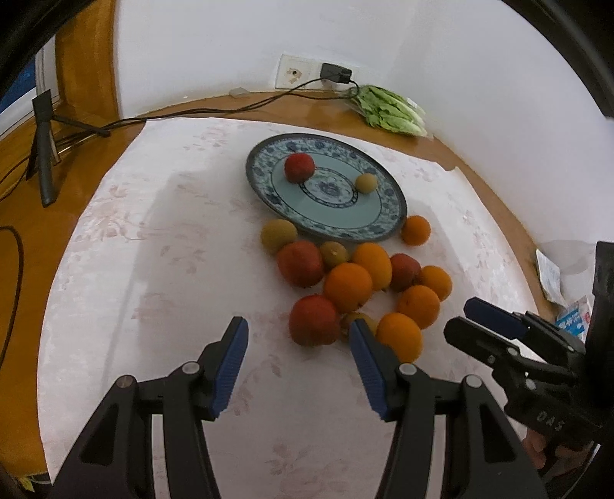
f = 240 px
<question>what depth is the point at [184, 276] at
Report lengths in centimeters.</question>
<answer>Approx. 15.4 cm.</answer>
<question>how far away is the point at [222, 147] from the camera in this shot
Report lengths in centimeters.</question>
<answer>Approx. 24.9 cm.</answer>
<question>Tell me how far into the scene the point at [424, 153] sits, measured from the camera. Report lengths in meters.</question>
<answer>Approx. 0.421 m.</answer>
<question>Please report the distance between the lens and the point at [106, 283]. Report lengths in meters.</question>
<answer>Approx. 0.132 m.</answer>
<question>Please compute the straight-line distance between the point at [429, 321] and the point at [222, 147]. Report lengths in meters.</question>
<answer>Approx. 0.278 m.</answer>
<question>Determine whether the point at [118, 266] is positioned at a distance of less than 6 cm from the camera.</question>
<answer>No.</answer>
